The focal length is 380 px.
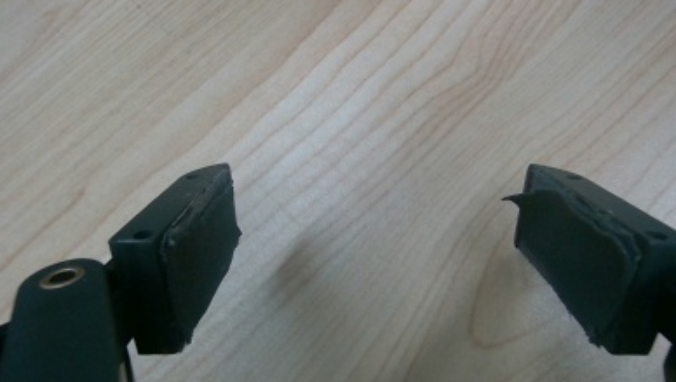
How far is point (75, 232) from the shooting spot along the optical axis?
0.441 feet

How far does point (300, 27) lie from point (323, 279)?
0.323 ft

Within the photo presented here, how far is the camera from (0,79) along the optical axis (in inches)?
6.64

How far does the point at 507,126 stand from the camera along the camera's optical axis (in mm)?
120

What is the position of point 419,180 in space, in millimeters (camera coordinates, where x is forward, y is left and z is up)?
(118, -26, 3)

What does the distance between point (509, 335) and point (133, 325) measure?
0.089 meters

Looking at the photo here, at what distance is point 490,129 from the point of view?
120mm

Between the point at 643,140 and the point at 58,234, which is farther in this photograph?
the point at 58,234

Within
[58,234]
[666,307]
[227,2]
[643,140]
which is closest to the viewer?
[666,307]

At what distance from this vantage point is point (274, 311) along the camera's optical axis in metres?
0.113

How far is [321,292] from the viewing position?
112 millimetres

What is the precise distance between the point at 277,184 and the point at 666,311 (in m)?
0.102

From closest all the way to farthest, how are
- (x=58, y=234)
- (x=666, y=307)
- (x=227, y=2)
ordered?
(x=666, y=307) → (x=58, y=234) → (x=227, y=2)

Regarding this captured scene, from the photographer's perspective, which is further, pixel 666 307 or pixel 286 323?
pixel 286 323

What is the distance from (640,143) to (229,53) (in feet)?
0.478

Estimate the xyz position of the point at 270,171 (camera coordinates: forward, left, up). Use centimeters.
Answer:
(12.9, 2.3, 0.6)

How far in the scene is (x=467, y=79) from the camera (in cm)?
12.8

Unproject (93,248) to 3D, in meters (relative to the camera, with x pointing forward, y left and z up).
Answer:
(0.131, 0.084, -0.020)

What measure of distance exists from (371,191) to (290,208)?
0.089 feet

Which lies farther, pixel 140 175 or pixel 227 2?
pixel 227 2

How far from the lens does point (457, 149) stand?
4.72 inches

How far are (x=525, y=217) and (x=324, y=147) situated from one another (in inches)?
2.59

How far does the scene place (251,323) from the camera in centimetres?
11.2
